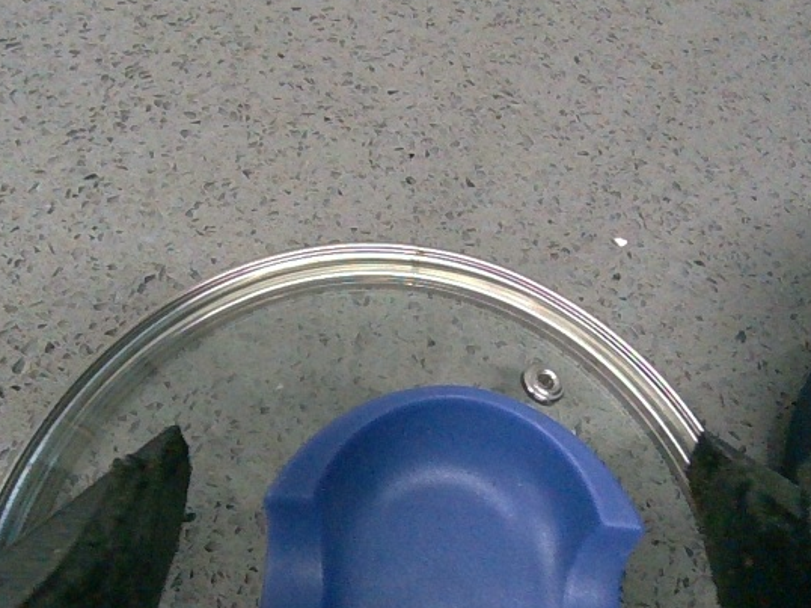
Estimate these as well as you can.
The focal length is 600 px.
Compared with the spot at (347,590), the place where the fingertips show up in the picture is higher.
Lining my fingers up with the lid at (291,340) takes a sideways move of 3 cm to the left.
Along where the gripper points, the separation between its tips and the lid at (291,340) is 5 cm.
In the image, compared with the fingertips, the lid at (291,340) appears higher.
